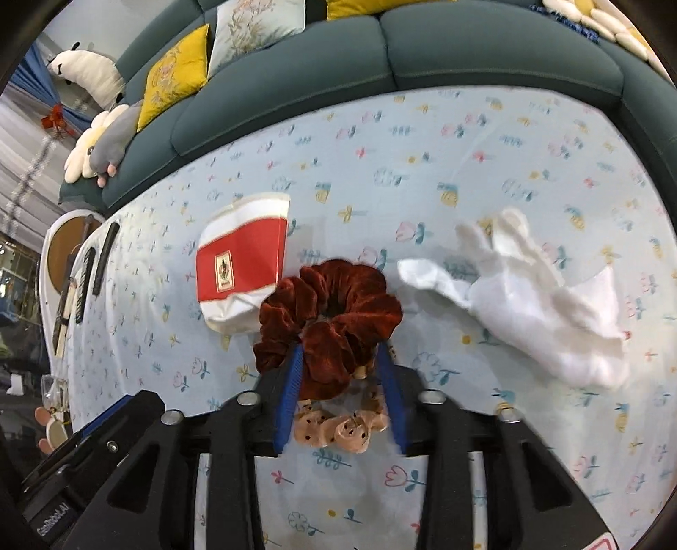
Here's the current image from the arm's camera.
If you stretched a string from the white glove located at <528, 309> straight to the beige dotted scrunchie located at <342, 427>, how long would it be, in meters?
About 0.112 meters apart.
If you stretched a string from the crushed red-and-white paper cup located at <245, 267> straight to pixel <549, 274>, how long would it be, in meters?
About 0.180 meters apart.
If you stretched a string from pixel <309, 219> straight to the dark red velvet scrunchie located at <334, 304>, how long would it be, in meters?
About 0.083 meters apart.
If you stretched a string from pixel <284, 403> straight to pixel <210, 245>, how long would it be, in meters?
About 0.144 meters apart.
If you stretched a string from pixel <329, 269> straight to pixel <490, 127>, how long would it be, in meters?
About 0.184 meters apart.
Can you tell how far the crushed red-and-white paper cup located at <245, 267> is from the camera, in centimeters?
About 16.5 centimeters from the camera.
